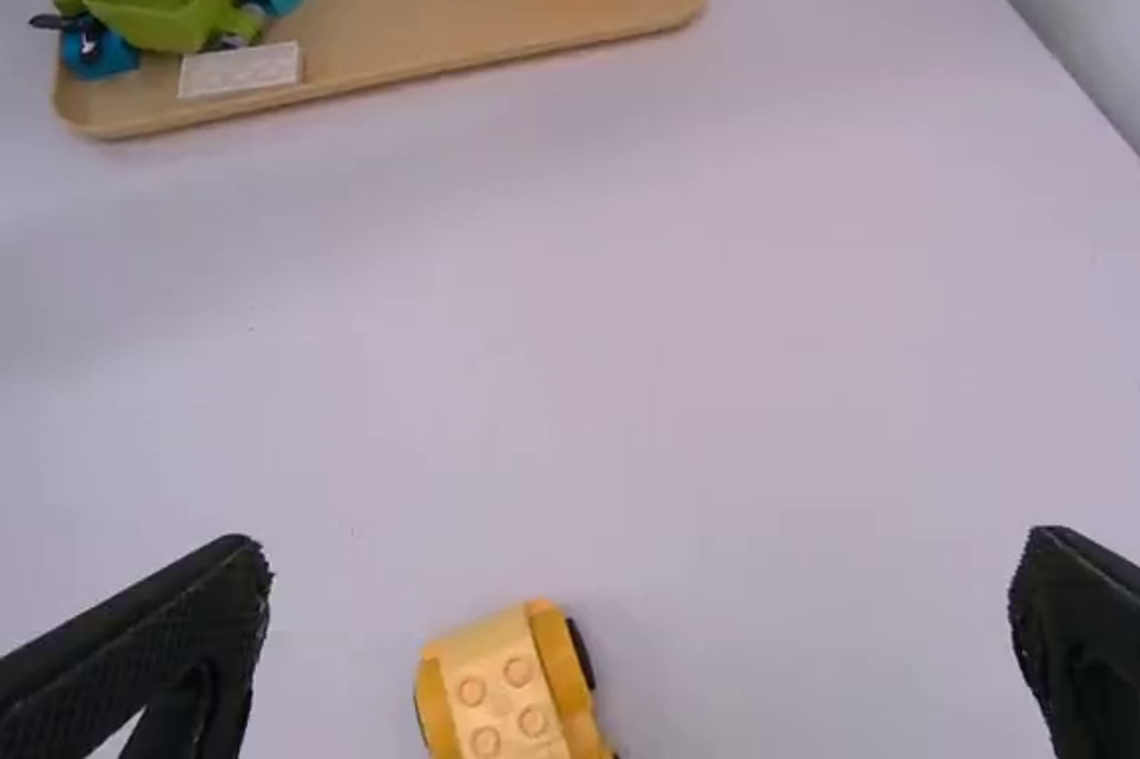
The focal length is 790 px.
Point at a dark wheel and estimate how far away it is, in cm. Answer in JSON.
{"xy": [579, 644], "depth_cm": 29.1}
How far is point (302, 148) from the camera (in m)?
0.426
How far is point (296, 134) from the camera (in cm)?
43.1
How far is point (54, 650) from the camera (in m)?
0.066
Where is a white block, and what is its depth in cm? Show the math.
Pixel: (250, 68)
Edge pixels: (180, 78), (300, 61)
Span in pixels = √((300 - 180)² + (78 - 61)²) = 121 px
Actual span ≈ 6.5 cm
Distance = focal length × actual span / span in pixels = 790 × 6.5 / 121 = 42.4 cm
